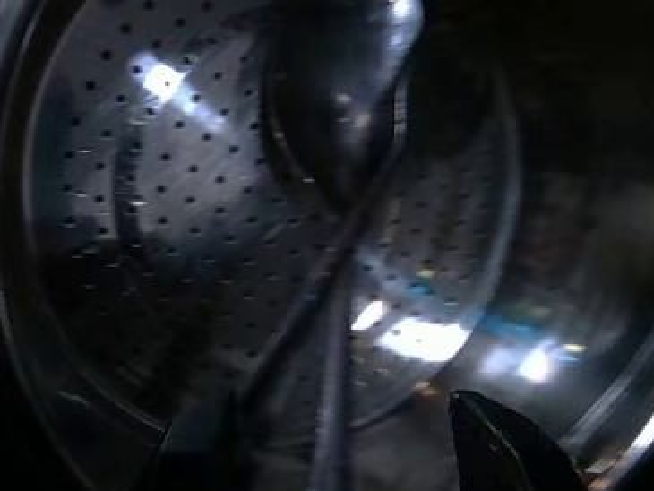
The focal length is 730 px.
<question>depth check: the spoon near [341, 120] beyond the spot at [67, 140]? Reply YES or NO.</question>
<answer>YES</answer>
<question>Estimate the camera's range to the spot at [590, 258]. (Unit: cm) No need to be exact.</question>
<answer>21 cm</answer>
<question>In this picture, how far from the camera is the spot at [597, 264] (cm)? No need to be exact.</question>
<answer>21 cm</answer>
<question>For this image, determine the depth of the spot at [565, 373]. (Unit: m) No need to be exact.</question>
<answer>0.21 m</answer>
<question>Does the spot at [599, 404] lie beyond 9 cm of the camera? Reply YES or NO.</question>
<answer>YES</answer>
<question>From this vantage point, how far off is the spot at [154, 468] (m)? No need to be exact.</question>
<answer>0.08 m</answer>
